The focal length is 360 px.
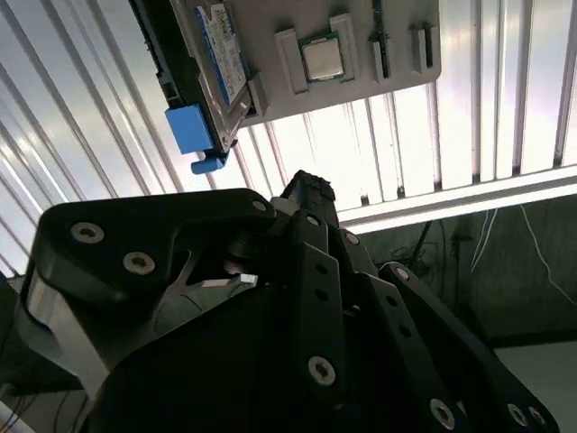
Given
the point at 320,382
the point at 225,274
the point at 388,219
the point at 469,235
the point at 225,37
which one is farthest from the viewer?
the point at 469,235

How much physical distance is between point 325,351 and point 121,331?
39mm

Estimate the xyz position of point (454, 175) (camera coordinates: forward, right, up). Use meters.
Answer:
(0.382, 0.180, 0.042)

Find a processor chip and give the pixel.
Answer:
(321,59)

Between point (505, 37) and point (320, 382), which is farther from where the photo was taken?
point (505, 37)

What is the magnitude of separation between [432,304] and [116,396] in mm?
89

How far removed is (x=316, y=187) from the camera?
160 millimetres

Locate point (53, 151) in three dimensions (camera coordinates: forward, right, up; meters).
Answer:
(0.390, -0.257, 0.070)

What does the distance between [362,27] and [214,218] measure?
27.6cm

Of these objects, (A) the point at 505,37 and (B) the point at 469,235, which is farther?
(B) the point at 469,235

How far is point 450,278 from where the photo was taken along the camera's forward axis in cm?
153.1

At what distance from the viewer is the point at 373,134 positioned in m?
0.36

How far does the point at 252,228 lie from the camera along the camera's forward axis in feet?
0.35

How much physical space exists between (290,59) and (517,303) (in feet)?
5.67

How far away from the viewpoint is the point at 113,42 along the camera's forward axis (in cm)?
32.9

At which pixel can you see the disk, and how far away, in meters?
(220, 50), 0.241 meters

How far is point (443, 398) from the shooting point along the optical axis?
2.71 inches

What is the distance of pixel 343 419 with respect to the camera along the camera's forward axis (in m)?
0.06

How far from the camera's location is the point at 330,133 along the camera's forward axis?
364 millimetres
